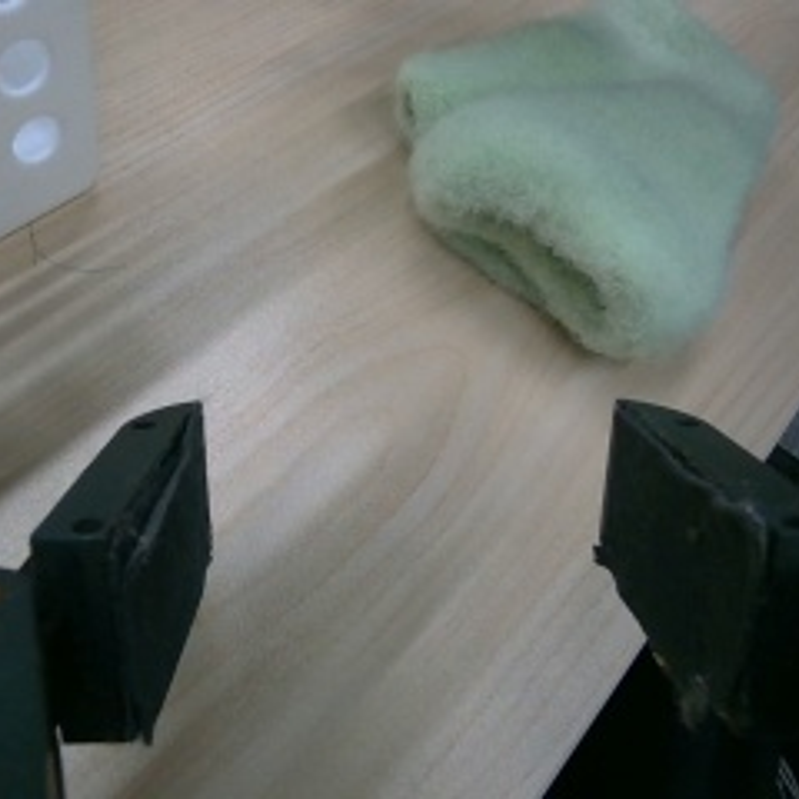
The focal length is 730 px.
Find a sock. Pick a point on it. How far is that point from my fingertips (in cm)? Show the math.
Where the fingertips would meet: pixel (414, 447), depth ≈ 11.4 cm
Sock: pixel (590, 158), depth ≈ 14.5 cm
Ahead = object depth - fingertip depth = 14.5 - 11.4 = 3.1 cm
Right of the fingertips ≈ 3.8 cm
Down from the fingertips ≈ -5.6 cm
Distance = sqrt(ahead^2 + right^2 + down^2) = sqrt(3.1^2 + 3.8^2 + (-5.6)^2) = 7.4 cm
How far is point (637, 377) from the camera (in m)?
0.16
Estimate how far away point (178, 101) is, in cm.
16.7
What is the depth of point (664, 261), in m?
0.14
